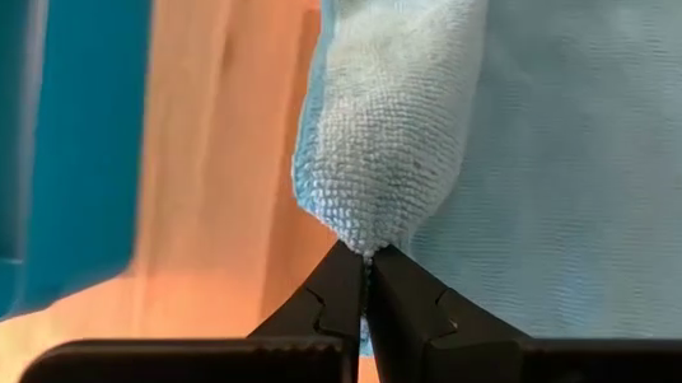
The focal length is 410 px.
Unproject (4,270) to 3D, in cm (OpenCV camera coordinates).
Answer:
(-21.0, 4.9, 25.0)

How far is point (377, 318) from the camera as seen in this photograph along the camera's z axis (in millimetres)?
88

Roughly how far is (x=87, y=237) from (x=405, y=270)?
0.590 ft

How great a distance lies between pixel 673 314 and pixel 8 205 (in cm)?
35.8

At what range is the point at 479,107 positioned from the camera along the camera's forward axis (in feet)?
0.588

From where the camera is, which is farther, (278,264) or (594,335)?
(278,264)

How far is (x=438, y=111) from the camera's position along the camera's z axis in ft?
0.363

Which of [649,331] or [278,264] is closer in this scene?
[649,331]

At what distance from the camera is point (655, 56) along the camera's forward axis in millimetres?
161

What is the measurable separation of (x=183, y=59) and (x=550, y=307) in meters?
0.217

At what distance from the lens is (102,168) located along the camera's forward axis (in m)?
0.206

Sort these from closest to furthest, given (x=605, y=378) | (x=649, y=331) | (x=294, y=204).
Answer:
1. (x=605, y=378)
2. (x=649, y=331)
3. (x=294, y=204)

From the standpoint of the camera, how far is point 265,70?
0.687 feet

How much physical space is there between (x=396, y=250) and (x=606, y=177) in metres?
0.117

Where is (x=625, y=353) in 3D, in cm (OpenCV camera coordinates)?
(2.4, 1.4, 3.6)

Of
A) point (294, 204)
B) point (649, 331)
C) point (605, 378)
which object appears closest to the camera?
point (605, 378)

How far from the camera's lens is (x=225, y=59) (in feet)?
0.710

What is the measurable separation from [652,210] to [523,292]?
0.187ft

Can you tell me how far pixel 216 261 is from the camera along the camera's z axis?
213 mm

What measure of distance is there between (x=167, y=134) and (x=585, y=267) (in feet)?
0.696

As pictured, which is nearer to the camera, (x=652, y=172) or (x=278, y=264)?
(x=652, y=172)

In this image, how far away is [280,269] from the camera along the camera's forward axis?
0.666ft

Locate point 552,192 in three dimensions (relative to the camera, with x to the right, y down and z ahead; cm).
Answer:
(8.6, 0.0, 17.0)
